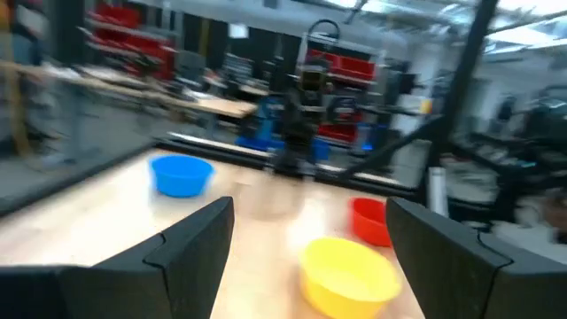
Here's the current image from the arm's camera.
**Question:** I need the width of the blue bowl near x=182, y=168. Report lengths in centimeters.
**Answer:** 9.9

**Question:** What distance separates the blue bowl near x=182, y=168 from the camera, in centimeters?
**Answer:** 59.0

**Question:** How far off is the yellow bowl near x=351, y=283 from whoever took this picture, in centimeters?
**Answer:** 39.6

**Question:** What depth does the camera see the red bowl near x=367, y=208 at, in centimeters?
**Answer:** 58.8

